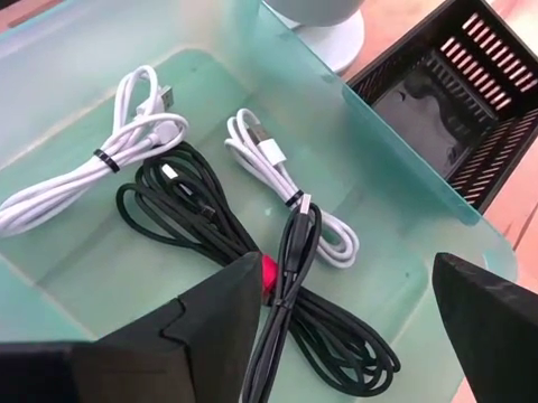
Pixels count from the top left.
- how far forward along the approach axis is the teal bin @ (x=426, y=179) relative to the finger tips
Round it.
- 0.11 m
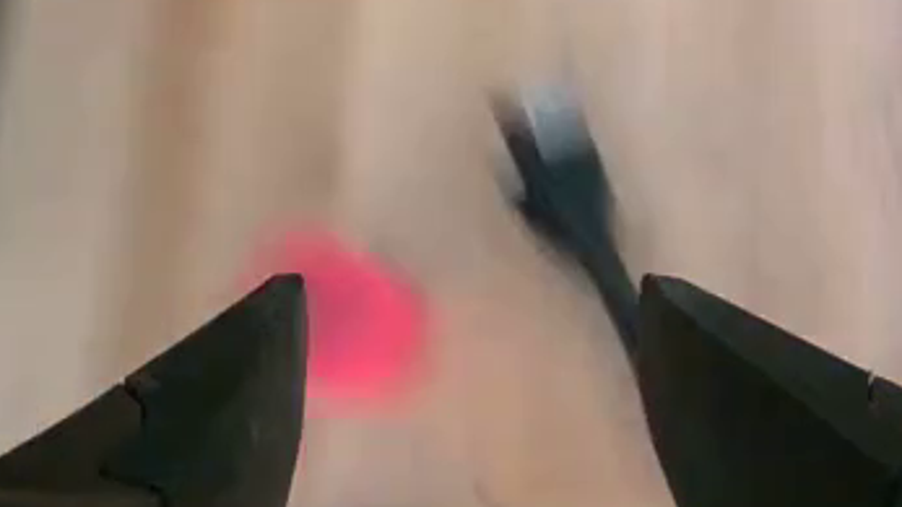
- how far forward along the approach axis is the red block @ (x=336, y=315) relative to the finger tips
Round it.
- 0.08 m
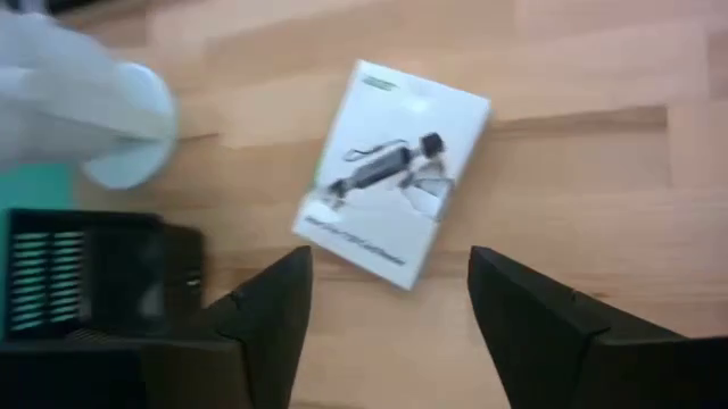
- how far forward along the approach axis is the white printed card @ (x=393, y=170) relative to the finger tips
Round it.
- 0.12 m
